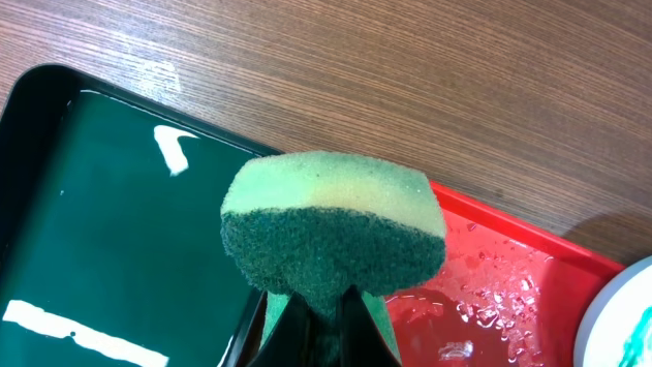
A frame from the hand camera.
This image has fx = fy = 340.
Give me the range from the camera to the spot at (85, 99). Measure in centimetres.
The camera is 24.0 cm from the spot at (85, 99).
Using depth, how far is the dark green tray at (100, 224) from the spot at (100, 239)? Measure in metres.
About 0.011 m apart.
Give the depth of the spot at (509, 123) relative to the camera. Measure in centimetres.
27.9 cm.
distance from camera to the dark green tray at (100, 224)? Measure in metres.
Estimated at 0.245 m.
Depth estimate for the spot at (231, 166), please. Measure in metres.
Its depth is about 0.252 m.
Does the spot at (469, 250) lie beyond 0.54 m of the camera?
no
